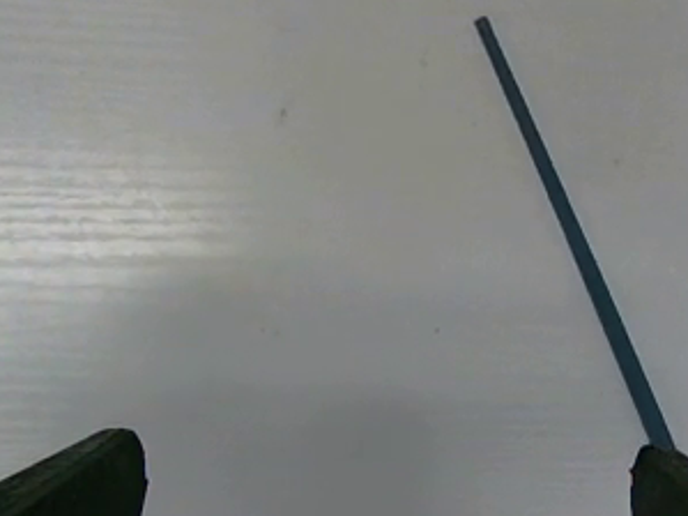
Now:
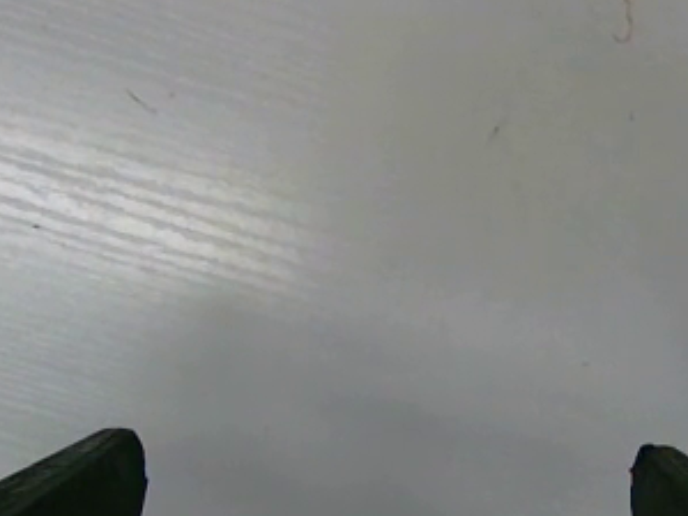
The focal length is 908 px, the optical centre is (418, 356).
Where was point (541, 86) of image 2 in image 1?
[321, 56]
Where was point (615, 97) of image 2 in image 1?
[402, 49]
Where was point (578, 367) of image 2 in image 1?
[431, 335]
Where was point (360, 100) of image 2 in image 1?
[130, 118]
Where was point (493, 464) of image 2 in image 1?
[368, 454]
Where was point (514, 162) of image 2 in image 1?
[311, 143]
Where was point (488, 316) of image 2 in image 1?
[325, 307]
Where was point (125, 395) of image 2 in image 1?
out of view
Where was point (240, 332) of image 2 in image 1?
[68, 390]
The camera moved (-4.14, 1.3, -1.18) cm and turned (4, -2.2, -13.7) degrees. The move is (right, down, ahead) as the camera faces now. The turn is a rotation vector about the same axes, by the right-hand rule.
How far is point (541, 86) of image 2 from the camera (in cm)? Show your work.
In image 1: (321, 56)
Lens distortion: small
Corrected for the turn = (321, 56) rotated by (-4, 2.2, 13.7) degrees = (422, 115)
Disparity in x = 422 - 541 = -119 px
Pixels from centre = 422 - 418 = 4 px
Depth = (focal length * move right - pixels from centre * move ahead) / disparity = (908 * (-4.14) - 4 * (-1.18)) / (-119) = (-3759.12 - (-4.72)) / (-119) = -3754.4 / (-119) = 31.5 cm
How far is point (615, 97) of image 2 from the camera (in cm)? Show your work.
In image 1: (402, 49)
Lens distortion: small
Corrected for the turn = (402, 49) rotated by (-4, 2.2, 13.7) degrees = (501, 126)
Disparity in x = 501 - 615 = -114 px
Pixels from centre = 501 - 418 = 83 px
Depth = (focal length * move right - pixels from centre * move ahead) / disparity = (908 * (-4.14) - 83 * (-1.18)) / (-114) = (-3759.12 - (-97.94)) / (-114) = -3661.18 / (-114) = 32.1 cm
